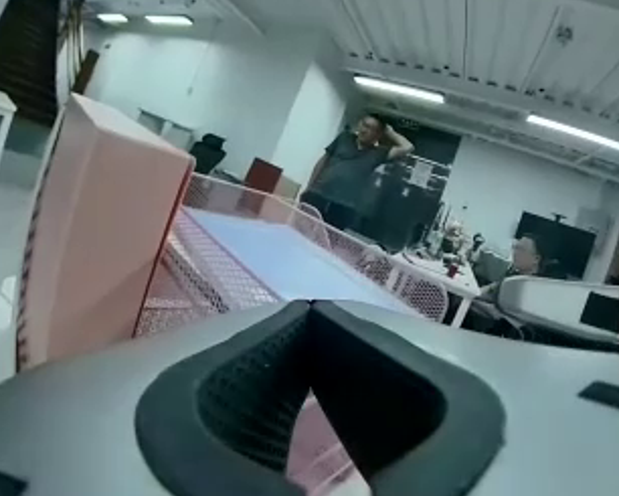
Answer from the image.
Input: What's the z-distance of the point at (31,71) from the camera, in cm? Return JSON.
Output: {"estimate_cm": 320}
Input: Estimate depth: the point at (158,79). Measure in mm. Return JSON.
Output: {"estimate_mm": 4028}
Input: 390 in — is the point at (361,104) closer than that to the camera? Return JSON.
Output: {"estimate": true}
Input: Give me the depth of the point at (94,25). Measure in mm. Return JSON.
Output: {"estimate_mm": 4552}
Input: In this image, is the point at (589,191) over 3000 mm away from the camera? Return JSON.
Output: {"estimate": true}
